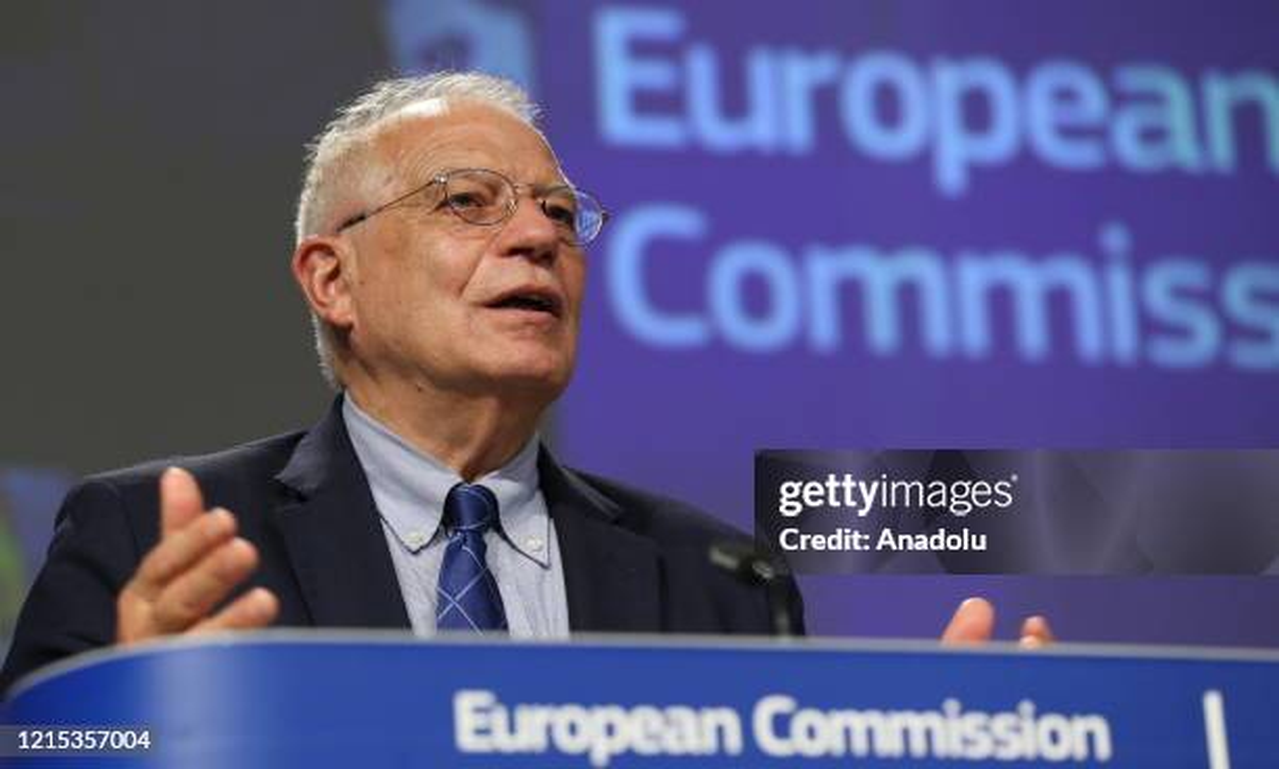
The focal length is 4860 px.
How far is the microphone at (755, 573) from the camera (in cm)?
256.8
